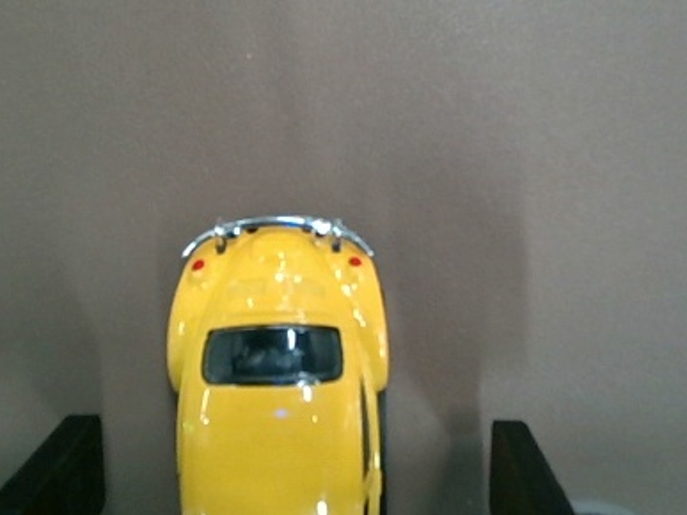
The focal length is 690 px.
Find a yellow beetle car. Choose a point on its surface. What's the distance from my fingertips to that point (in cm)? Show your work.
Where the fingertips would meet: at (303, 437), depth ≈ 16.4 cm
Yellow beetle car: at (279, 327), depth ≈ 12.8 cm
Forward = object depth - fingertip depth = 12.8 - 16.4 = -3.6 cm
Right of the fingertips ≈ -0.2 cm
Down from the fingertips ≈ -3.4 cm
Distance = √(forward² + right² + down²) = √((-3.6)² + (-0.2)² + (-3.4)²) = 5.0 cm
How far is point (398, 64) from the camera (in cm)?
15.7
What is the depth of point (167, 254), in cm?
15.9
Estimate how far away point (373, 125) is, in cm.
15.8
